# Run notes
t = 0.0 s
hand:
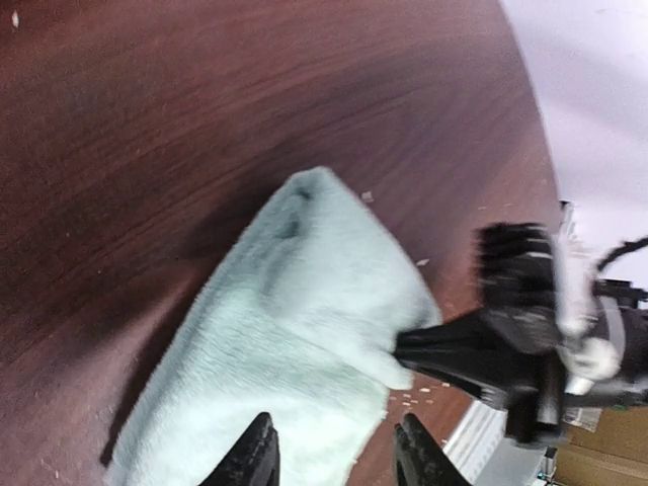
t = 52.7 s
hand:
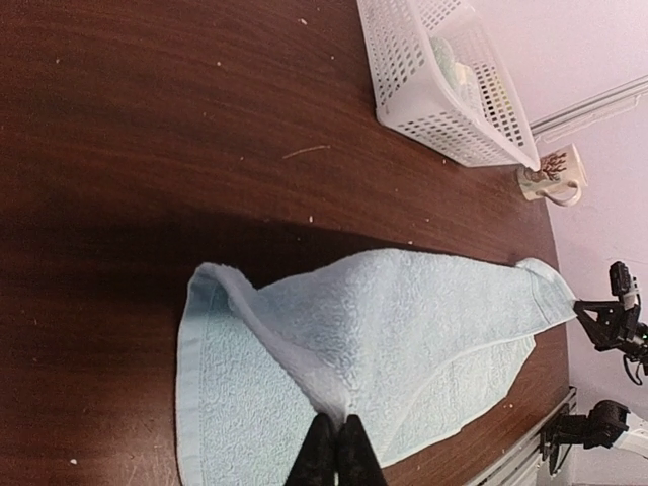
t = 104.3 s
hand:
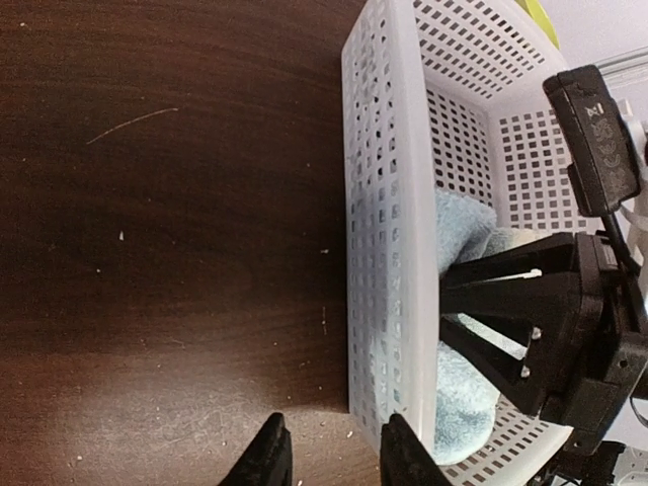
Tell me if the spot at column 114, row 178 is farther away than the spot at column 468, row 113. no
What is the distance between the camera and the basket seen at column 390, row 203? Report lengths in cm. 13.5 cm
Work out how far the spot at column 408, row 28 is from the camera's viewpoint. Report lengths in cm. 12.0 cm
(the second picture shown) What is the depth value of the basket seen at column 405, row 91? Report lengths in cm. 30.0 cm
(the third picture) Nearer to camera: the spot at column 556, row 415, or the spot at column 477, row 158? the spot at column 556, row 415
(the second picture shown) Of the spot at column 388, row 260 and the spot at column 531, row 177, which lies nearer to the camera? the spot at column 388, row 260
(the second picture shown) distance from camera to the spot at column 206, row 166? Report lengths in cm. 21.8 cm
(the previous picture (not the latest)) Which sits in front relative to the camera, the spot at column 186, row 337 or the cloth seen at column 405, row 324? the spot at column 186, row 337
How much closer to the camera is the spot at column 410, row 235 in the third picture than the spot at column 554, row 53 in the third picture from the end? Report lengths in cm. 24.7 cm
